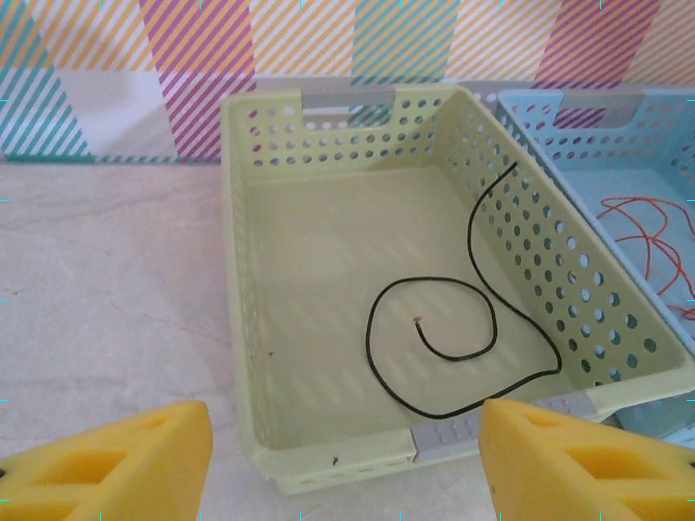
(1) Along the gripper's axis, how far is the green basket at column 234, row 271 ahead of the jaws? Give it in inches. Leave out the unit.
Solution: 4.8
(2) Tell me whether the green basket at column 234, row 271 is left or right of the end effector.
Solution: left
